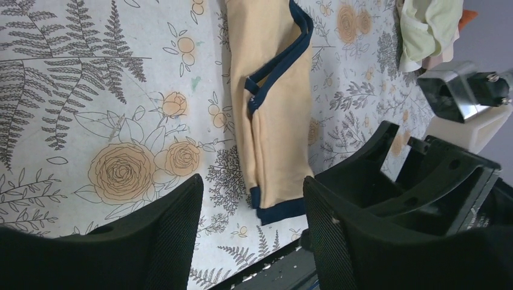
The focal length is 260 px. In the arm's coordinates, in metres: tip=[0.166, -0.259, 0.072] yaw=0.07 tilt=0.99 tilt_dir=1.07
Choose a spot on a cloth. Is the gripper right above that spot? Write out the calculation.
Cloth: pixel (271, 93)
Where the gripper would land: (198, 165)
Gap right in the image ≈ 0.057 m
Gap up in the image ≈ 0.057 m
Image right, in the arm's axes = (cos(yaw), sin(yaw)) = (cos(0.07), sin(0.07)) = (0.998, 0.070)
Image up, in the arm's axes = (-sin(yaw), cos(yaw)) = (-0.070, 0.998)
Move = gap right · image right + gap up · image up = 0.057 · (0.998, 0.070) + 0.057 · (-0.070, 0.998) = (0.053, 0.061) m
Goal = tip + move = (0.166, -0.259) + (0.053, 0.061) = (0.219, -0.198) m
Distance to move = √(0.053² + 0.061²) = 0.081 m
Lined up (within 0.02 m)? 0.081 ≥ 0.02, so no
